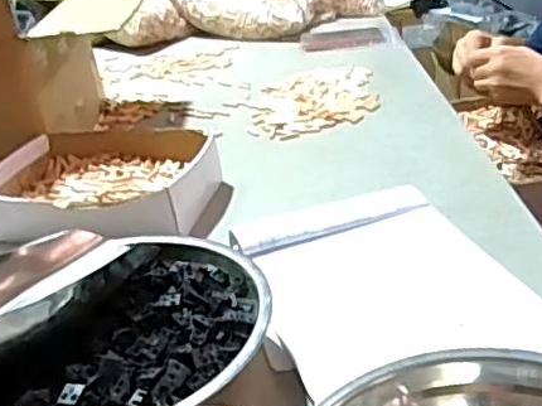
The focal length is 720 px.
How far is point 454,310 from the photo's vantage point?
24.15 inches

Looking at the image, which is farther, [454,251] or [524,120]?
[524,120]

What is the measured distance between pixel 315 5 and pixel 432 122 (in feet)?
2.055

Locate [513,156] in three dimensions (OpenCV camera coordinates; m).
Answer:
(0.360, -0.068, 1.038)

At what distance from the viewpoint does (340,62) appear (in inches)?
49.06

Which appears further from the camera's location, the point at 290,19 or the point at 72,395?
the point at 290,19

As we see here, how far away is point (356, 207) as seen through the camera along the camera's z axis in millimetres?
767

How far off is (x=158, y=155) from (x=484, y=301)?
1.510 feet

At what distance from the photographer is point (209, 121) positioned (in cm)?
107.6

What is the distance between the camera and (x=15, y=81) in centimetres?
89.0

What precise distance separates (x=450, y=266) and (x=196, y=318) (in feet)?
0.861

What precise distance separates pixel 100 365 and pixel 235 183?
432mm

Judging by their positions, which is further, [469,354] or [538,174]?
[538,174]

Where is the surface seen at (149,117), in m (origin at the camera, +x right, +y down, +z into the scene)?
(-0.184, -0.130, 1.109)

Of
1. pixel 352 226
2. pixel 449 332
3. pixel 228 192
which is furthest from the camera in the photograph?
pixel 228 192

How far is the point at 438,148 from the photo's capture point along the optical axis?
88.7 cm

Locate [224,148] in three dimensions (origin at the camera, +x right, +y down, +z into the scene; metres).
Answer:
(-0.062, -0.075, 0.986)

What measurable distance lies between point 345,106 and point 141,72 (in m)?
0.454

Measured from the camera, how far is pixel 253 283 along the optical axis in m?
0.575

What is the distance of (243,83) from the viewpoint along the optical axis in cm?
121.2

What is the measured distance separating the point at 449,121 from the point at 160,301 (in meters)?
0.554

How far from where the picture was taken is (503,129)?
3.652ft

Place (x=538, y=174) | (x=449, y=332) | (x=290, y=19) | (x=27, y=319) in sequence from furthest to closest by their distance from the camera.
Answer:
(x=290, y=19), (x=538, y=174), (x=449, y=332), (x=27, y=319)
